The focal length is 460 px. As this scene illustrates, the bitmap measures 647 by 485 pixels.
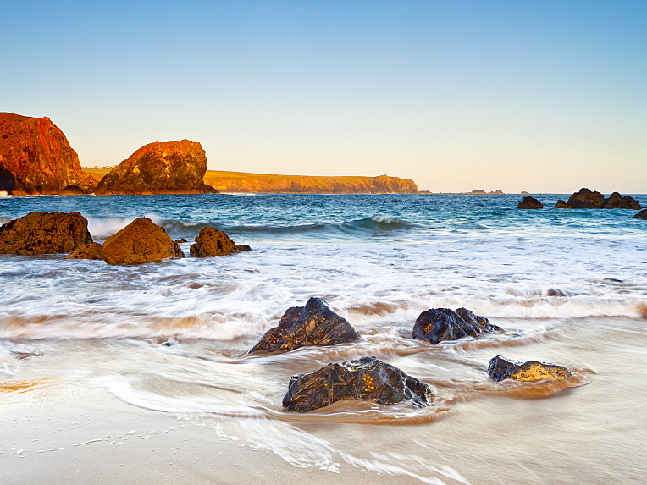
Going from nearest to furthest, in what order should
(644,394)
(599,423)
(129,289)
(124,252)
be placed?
(599,423) → (644,394) → (129,289) → (124,252)

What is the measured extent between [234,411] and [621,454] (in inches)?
65.1

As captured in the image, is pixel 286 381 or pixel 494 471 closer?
pixel 494 471

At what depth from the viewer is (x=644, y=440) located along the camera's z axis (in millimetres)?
2029

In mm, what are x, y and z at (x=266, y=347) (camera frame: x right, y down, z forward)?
(-431, 785, 3487)

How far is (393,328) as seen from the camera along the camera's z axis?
164 inches

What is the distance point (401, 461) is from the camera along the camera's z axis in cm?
178

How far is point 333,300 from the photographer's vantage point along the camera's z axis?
17.0ft

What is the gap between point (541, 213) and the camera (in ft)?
100

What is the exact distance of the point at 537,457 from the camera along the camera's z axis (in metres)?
1.84

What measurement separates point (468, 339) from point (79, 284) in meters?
5.02

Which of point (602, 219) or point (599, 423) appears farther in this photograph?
point (602, 219)

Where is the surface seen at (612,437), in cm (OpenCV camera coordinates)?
(124, 84, 206)

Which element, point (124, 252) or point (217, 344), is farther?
point (124, 252)

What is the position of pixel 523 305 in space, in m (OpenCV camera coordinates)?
(2.12, 0.66, 5.01)

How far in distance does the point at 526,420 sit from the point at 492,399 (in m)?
0.28

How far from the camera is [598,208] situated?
35.1m

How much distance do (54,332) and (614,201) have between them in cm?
3909

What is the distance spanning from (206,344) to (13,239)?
7.57m

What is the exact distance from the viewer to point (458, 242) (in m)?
13.3

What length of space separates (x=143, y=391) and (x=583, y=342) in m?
3.29

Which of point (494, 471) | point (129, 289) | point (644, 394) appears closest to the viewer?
point (494, 471)

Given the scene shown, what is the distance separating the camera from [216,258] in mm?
8932
